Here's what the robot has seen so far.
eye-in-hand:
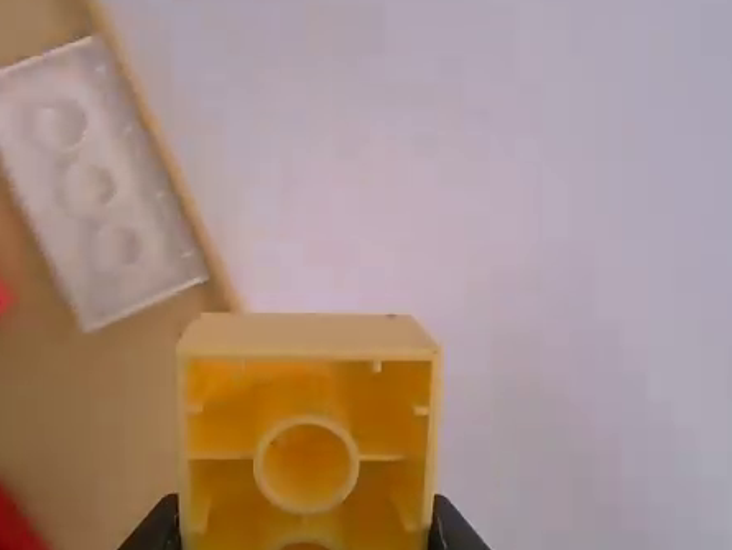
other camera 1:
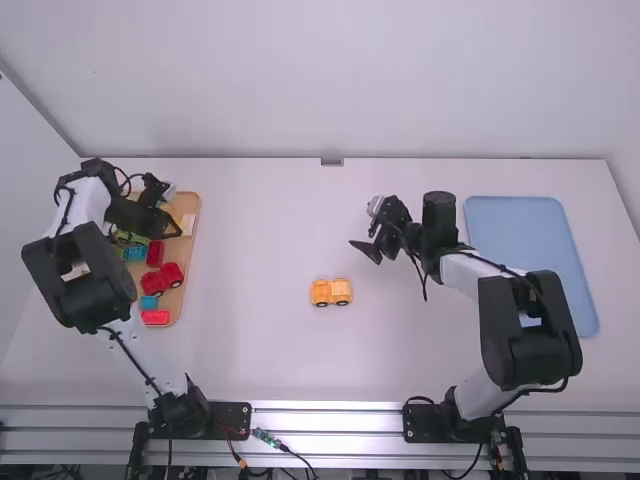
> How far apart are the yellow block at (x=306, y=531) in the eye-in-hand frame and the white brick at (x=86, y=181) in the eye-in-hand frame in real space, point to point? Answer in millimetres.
107 mm
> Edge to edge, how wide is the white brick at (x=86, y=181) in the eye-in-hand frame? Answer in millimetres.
34 mm
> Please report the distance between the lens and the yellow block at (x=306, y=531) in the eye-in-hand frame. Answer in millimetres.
82 mm
